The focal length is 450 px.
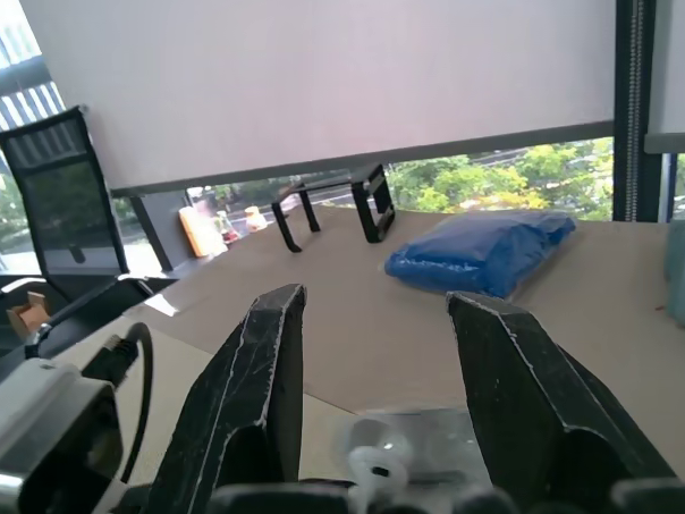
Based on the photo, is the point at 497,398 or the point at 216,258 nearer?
the point at 497,398

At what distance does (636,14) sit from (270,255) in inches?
22.92

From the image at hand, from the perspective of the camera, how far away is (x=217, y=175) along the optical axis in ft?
3.94

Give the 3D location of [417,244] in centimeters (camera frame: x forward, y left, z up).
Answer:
(48.1, -8.3, 1.3)

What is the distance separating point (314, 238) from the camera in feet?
2.23

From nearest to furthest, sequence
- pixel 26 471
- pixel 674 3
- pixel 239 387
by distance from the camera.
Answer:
pixel 239 387, pixel 26 471, pixel 674 3

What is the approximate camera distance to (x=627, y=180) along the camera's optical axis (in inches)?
25.24

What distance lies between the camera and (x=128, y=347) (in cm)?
18.5

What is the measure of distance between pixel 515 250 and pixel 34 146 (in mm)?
1287

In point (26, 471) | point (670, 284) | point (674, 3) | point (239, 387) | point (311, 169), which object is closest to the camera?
point (239, 387)

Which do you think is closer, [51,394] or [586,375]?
[586,375]

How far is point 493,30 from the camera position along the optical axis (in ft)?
2.31

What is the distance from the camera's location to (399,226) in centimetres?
63.2

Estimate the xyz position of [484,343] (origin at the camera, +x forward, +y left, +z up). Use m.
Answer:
(0.083, -0.027, -0.016)

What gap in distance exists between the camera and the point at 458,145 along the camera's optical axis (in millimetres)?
842

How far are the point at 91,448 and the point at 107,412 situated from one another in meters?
0.01

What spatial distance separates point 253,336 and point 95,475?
4.47 inches

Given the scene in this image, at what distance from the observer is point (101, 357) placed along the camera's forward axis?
0.563 ft

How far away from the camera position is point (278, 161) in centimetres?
108.0

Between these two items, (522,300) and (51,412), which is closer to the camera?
(51,412)

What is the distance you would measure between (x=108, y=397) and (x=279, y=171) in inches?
38.41

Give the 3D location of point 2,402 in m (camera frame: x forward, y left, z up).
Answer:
(0.126, 0.096, -0.041)

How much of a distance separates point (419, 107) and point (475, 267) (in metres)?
0.52
